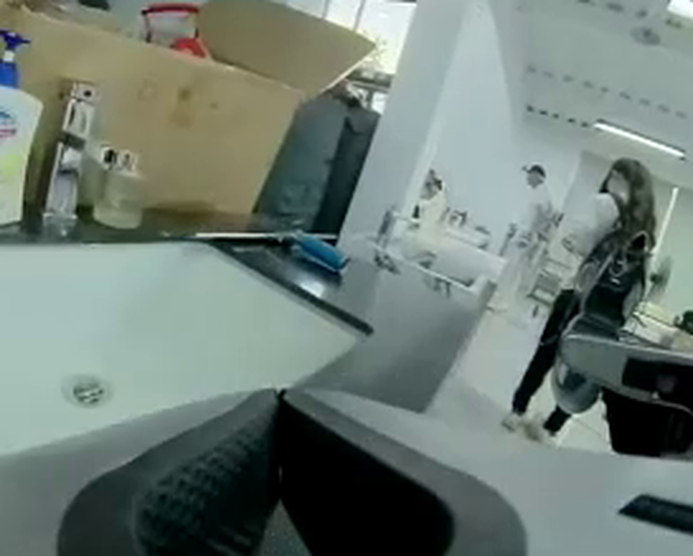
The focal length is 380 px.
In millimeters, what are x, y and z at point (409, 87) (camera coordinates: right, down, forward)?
(321, -875, 1666)

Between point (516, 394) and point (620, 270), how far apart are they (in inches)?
35.01

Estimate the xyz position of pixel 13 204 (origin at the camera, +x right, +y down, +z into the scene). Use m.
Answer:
(-0.359, -0.068, 0.317)

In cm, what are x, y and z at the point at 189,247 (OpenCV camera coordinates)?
(-22.8, -4.0, 52.6)

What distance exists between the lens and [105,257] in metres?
0.39

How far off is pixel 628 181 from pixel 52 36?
2419 millimetres

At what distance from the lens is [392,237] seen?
146.4 centimetres

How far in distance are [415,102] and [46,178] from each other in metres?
1.63

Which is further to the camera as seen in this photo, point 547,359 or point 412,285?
point 547,359

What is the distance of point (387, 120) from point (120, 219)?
152.7cm

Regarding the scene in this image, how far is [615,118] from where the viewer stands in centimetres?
445.7

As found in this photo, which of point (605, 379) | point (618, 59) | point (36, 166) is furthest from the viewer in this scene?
point (618, 59)

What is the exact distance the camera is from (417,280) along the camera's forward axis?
3.930ft

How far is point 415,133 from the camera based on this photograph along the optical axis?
168.8 cm

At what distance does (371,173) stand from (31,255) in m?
1.62

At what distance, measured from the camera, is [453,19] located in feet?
5.05

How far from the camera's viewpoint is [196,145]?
581 mm

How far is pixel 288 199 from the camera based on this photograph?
4.789ft

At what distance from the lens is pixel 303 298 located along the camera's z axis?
0.50 metres

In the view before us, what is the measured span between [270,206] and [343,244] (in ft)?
1.10

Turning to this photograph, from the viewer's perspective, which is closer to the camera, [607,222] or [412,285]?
[412,285]

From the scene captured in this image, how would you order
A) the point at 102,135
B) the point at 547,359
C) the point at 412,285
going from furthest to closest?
the point at 547,359 > the point at 412,285 > the point at 102,135

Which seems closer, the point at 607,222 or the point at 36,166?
the point at 36,166
